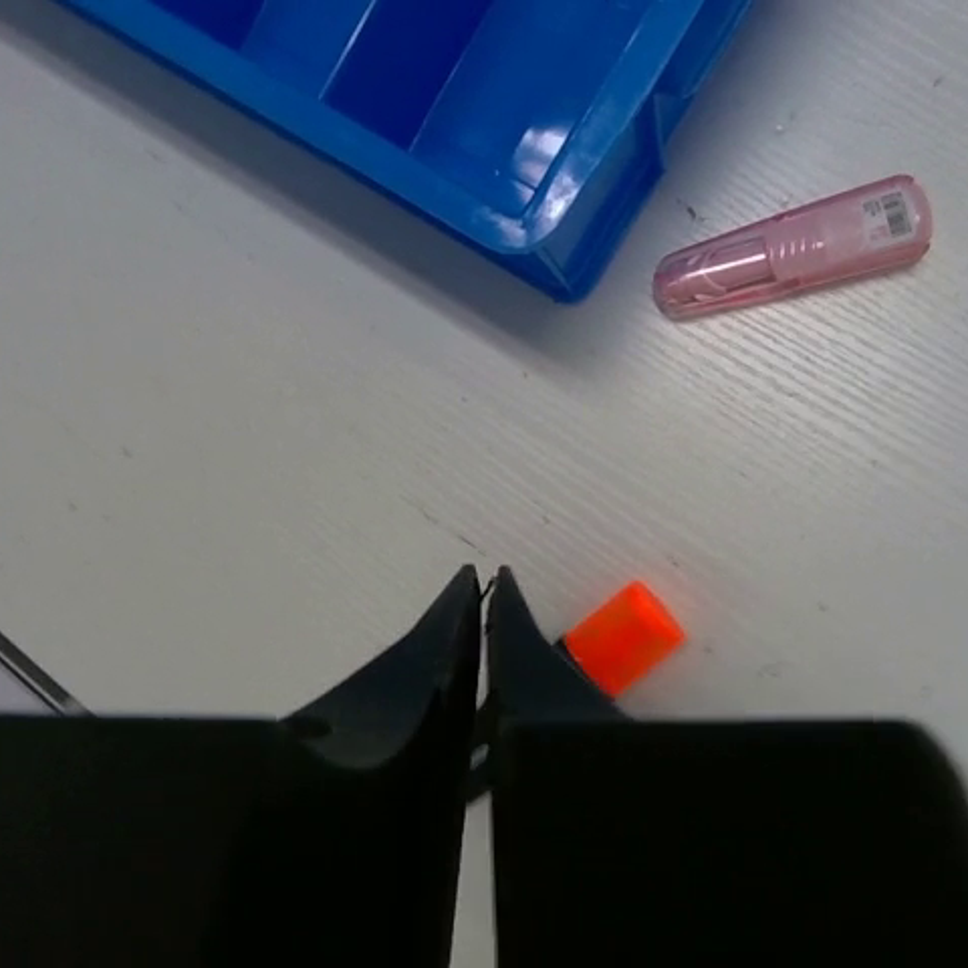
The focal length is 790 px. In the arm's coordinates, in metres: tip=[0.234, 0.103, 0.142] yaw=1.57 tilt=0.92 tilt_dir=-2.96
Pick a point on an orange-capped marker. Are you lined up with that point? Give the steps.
Orange-capped marker: pixel (632, 634)
Going straight down, the gripper lands at: (588, 548)
Offset right in the picture: about 0.017 m
Offset up in the picture: about -0.028 m
Picture right, in the arm's axes = (cos(yaw), sin(yaw)) = (cos(1.57), sin(1.57)) = (0.001, 1.000)
Picture up, in the arm's axes = (-sin(yaw), cos(yaw)) = (-1.000, 0.001)
Move = offset right * picture right + offset up * picture up = 0.017 * (0.001, 1.000) + (-0.028) * (-1.000, 0.001) = (0.028, 0.017) m
Target = tip + move = (0.234, 0.103) + (0.028, 0.017) = (0.262, 0.120) m
Length of the move = sqrt(0.028^2 + 0.017^2) = 0.033 m
Lined up (within 0.02 m)? 0.033 >= 0.02, so no
